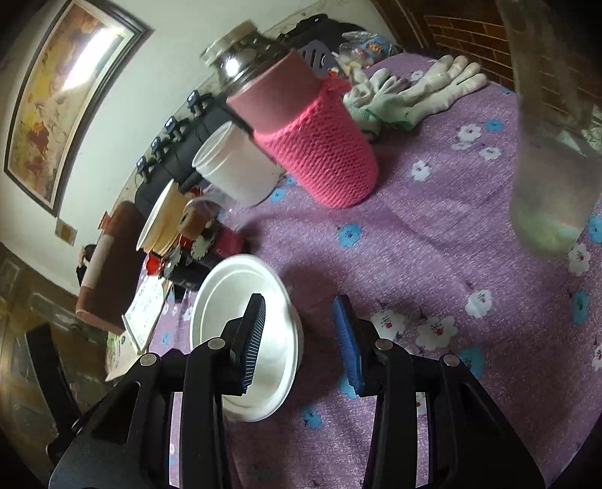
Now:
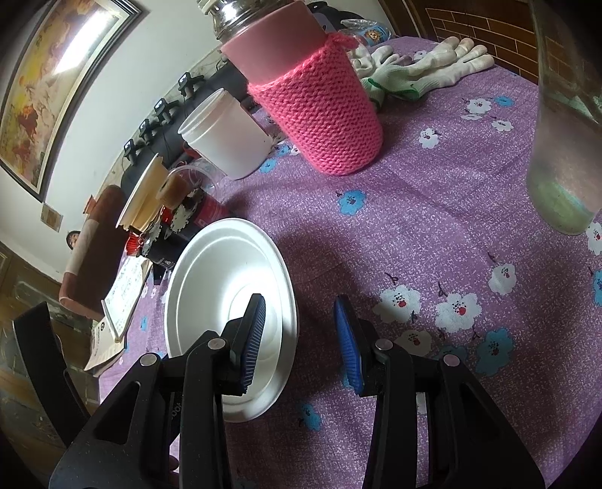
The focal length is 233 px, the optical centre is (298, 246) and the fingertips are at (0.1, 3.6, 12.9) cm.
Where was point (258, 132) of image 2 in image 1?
[266, 164]
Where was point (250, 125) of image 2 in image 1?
[259, 157]
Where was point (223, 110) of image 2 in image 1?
[233, 146]
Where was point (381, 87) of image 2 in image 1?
[377, 117]
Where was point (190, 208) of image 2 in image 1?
[209, 239]
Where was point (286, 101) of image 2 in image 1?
[288, 150]
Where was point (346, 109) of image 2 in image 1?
[342, 153]
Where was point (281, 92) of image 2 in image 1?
[282, 143]
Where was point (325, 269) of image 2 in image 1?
[326, 295]
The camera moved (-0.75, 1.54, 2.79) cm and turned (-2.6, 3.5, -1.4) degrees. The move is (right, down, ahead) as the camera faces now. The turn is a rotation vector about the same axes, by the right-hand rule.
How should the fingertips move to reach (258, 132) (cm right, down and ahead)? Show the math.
Match in image 1: (266, 164)
Lens distortion: too large to triangulate
Estimated depth ≈ 25.5 cm
Right of the camera ≈ -4.8 cm
Down from the camera ≈ -13.8 cm
From the fingertips = (right, down, depth) − fingertips = (-4.8, -13.8, 25.5) − (0.1, 3.6, 12.9) = (-4.9, -17.4, 12.6) cm
Between the fingers? no
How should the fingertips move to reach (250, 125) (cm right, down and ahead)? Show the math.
Match in image 1: (259, 157)
Lens distortion: too large to triangulate
Estimated depth ≈ 24.3 cm
Right of the camera ≈ -5.6 cm
Down from the camera ≈ -14.2 cm
From the fingertips = (right, down, depth) − fingertips = (-5.6, -14.2, 24.3) − (0.1, 3.6, 12.9) = (-5.7, -17.8, 11.4) cm
Between the fingers? no
